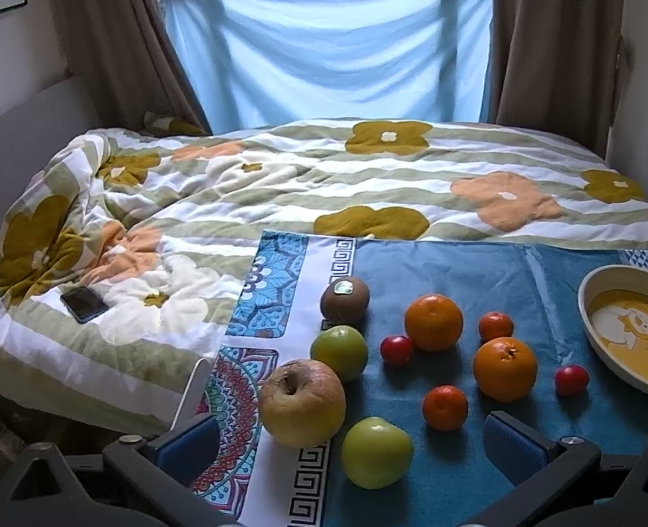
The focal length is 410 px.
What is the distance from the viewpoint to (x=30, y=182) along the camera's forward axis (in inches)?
40.08

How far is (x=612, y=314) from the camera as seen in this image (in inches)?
15.95

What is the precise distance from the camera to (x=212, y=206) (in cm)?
108.7

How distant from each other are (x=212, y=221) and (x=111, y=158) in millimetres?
588

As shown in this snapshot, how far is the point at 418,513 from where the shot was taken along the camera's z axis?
272 mm

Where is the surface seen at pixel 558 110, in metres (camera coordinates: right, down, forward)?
(0.925, -0.655, 1.401)

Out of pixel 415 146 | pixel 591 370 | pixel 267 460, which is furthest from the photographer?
pixel 415 146

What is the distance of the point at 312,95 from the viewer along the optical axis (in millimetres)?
1661

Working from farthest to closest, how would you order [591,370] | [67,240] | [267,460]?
[67,240] > [591,370] > [267,460]

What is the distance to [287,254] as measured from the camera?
1.794ft

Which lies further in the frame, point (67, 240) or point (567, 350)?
point (67, 240)

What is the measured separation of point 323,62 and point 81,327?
1.36 meters

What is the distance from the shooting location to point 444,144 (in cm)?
123.7

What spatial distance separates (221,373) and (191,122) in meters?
1.57

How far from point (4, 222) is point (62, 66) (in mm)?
938

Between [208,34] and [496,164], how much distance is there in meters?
1.26

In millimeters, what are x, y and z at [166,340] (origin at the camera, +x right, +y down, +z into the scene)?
(-285, 131, 696)

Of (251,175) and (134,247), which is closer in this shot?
(134,247)

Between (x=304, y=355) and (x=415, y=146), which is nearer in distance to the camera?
(x=304, y=355)

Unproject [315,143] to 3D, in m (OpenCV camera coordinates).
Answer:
(-0.030, -0.399, 1.327)

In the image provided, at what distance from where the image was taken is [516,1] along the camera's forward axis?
1.20 meters

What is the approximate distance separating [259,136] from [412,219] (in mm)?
688

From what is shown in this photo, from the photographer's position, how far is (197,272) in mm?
873
